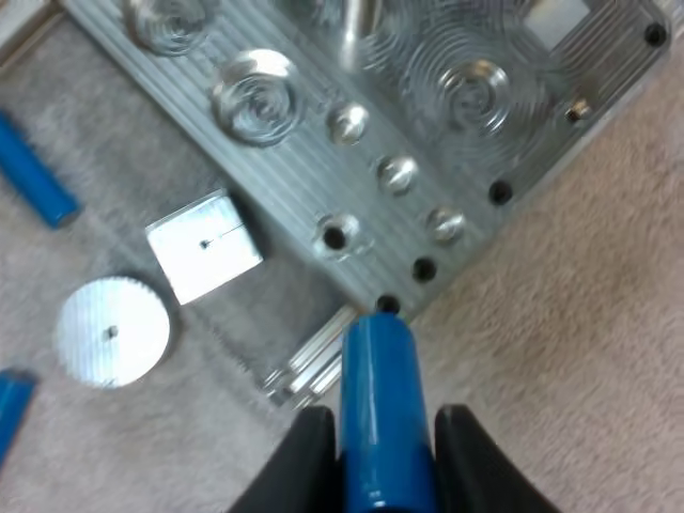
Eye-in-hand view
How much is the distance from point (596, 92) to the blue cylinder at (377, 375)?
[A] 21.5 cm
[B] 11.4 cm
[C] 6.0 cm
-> A
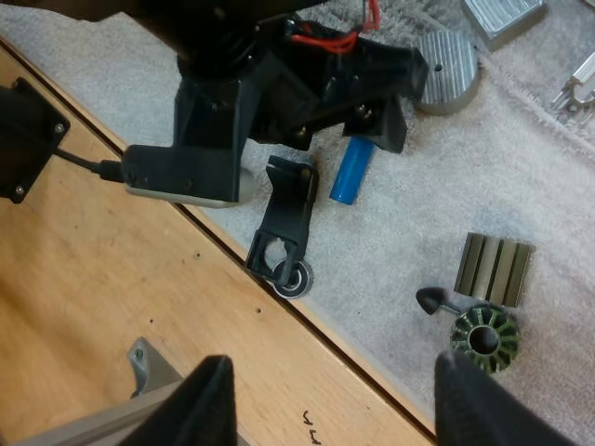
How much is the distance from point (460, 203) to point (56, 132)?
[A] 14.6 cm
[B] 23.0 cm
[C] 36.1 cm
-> C
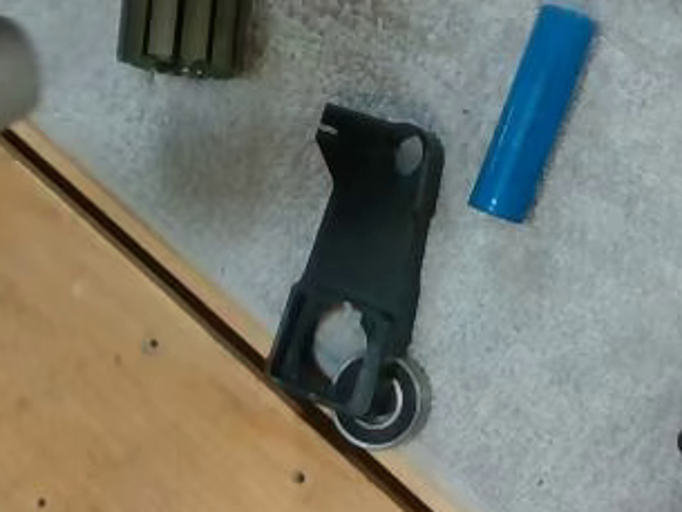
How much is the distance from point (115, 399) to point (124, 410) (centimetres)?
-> 0.5 cm
